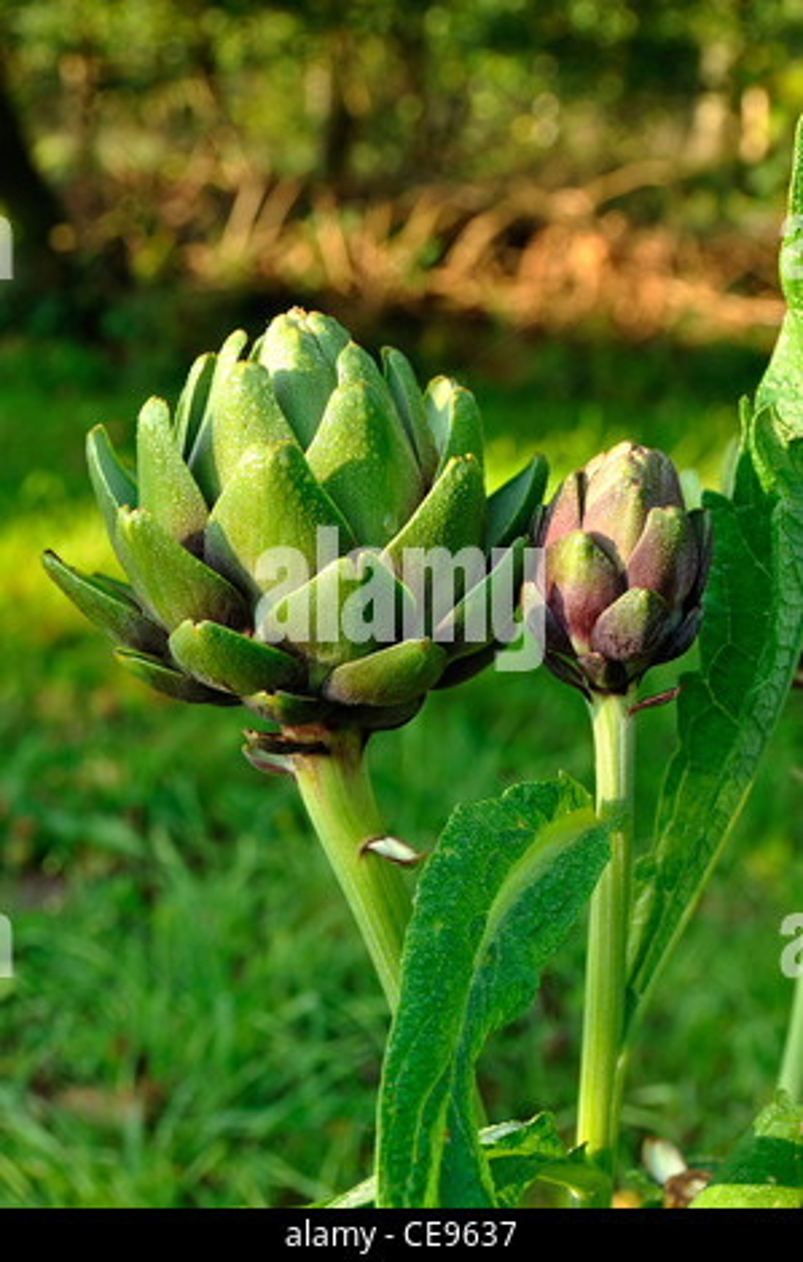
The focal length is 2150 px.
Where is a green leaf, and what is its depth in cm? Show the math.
Pixel: (474, 976)
Edge pixels: (398, 1206), (549, 782)
Apparent span = sqrt((549 - 398)^2 + (1206 - 782)^2) = 450 px
Actual span: about 9.4 cm
Distance from the camera = focal length * actual span / apparent span = 2150 * 9.4 / 450 = 44.9 cm
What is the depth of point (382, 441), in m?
0.480
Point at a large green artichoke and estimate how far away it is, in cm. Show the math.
Pixel: (296, 498)
Edge pixels: (65, 589), (543, 465)
Apparent span = sqrt((543 - 65)^2 + (589 - 465)^2) = 494 px
Actual span: about 11.0 cm
Distance from the camera = focal length * actual span / apparent span = 2150 * 11.0 / 494 = 47.9 cm
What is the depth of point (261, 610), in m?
0.481
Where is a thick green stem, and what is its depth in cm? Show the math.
Pixel: (605, 938)
Edge pixels: (594, 1201), (616, 696)
Apparent span = sqrt((616 - 594)^2 + (1201 - 696)^2) = 505 px
Actual span: about 11.9 cm
Distance from the camera = focal length * actual span / apparent span = 2150 * 11.9 / 505 = 50.7 cm
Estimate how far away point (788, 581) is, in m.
0.508
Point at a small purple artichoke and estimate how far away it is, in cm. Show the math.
Pixel: (621, 570)
Edge pixels: (605, 691), (637, 447)
Apparent span = sqrt((637 - 605)^2 + (691 - 447)^2) = 246 px
Actual span: about 5.5 cm
Distance from the camera = focal length * actual span / apparent span = 2150 * 5.5 / 246 = 48.1 cm
